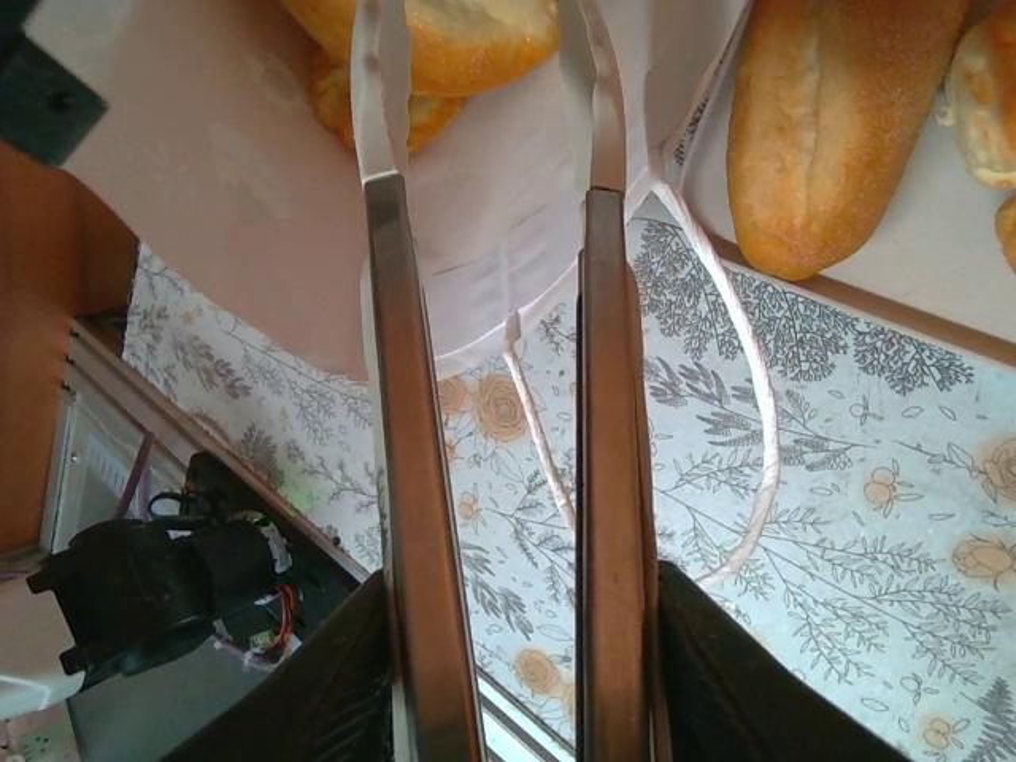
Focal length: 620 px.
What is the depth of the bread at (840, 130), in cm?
21.9
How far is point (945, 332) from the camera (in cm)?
24.3
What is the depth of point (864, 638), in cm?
27.4
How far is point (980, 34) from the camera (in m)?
0.195
